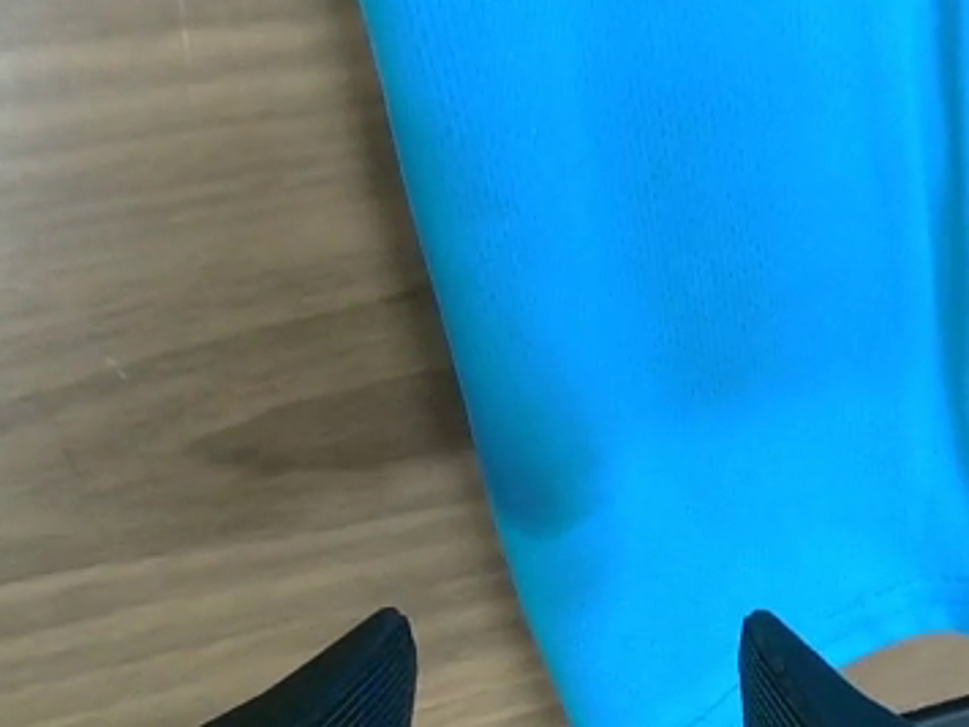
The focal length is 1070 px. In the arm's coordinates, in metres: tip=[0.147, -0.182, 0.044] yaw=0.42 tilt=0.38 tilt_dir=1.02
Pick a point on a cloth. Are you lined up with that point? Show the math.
Cloth: pixel (948, 230)
Spot straight below the gripper: (523, 527)
Error right in the image ~ 0.074 m
Error up in the image ~ 0.037 m
Image right, in the arm's axes = (cos(yaw), sin(yaw)) = (cos(0.42), sin(0.42)) = (0.913, 0.408)
Image up, in the arm's axes = (-sin(yaw), cos(yaw)) = (-0.408, 0.913)
Move = error right * image right + error up * image up = 0.074 * (0.913, 0.408) + 0.037 * (-0.408, 0.913) = (0.052, 0.064) m
Target = tip + move = (0.147, -0.182) + (0.052, 0.064) = (0.199, -0.118) m
Length of the move = sqrt(0.052**2 + 0.064**2) = 0.082 m
Lined up (within 0.02 m)? 0.082 >= 0.02, so no
